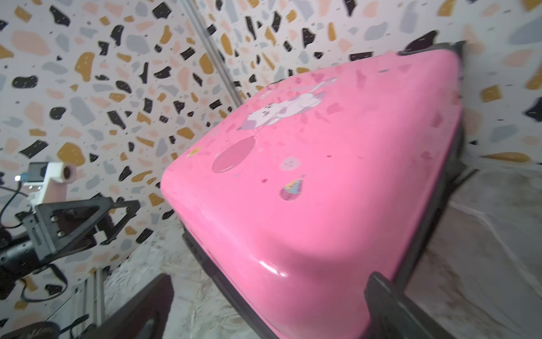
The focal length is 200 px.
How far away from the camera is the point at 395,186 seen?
0.536 ft

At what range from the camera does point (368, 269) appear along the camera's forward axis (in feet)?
0.474

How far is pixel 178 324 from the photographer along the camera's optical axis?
393 mm

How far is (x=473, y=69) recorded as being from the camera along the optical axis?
0.324m

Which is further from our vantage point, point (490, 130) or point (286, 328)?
point (490, 130)

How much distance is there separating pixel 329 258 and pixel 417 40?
1.335ft

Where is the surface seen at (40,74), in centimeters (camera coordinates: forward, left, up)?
(50.6, 59.2, 22.6)

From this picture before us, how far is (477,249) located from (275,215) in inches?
12.69

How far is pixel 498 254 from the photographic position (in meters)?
0.270

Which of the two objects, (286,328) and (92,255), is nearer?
(286,328)

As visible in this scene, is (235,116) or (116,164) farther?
(116,164)

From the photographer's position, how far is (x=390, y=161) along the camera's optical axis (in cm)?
16.8

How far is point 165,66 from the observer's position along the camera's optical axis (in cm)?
67.4

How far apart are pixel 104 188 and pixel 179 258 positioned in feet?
1.128

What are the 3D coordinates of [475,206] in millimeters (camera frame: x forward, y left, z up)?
(322, -331, -55)

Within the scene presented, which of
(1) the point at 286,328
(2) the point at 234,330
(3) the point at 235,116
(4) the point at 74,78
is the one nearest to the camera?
(1) the point at 286,328

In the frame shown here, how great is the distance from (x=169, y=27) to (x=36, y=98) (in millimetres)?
407

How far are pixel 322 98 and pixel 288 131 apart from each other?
8.1 cm

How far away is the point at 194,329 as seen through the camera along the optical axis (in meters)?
0.373

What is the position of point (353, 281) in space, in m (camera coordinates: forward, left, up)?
(0.138, -0.058, -0.072)

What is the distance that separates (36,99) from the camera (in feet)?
1.667

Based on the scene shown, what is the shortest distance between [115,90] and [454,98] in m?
0.800

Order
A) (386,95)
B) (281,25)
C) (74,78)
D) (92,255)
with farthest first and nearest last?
1. (92,255)
2. (74,78)
3. (281,25)
4. (386,95)
